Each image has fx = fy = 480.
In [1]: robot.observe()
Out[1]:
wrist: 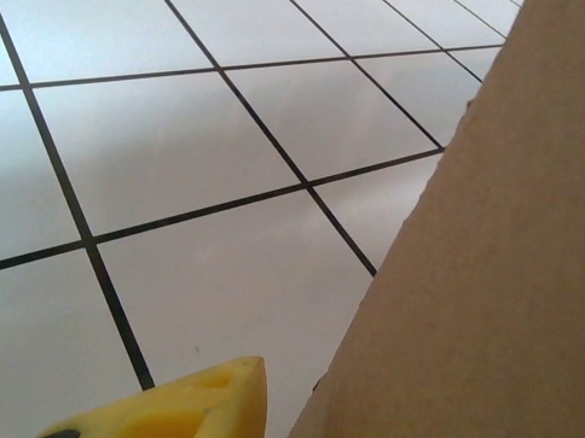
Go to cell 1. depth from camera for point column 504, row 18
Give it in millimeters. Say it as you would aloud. four hundred seventy-one millimetres
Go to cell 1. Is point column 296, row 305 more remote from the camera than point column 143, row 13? no
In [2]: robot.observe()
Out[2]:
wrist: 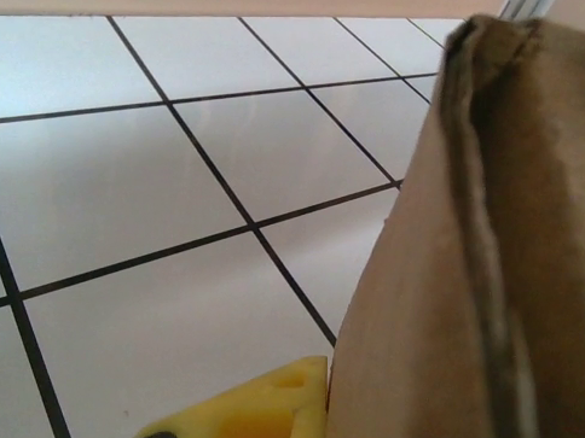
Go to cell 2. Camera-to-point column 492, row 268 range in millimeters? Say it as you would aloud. thirty-three millimetres
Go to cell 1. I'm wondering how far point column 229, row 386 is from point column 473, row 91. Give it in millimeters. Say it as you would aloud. three hundred twenty-five millimetres
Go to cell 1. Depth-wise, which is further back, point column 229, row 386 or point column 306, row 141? point column 306, row 141
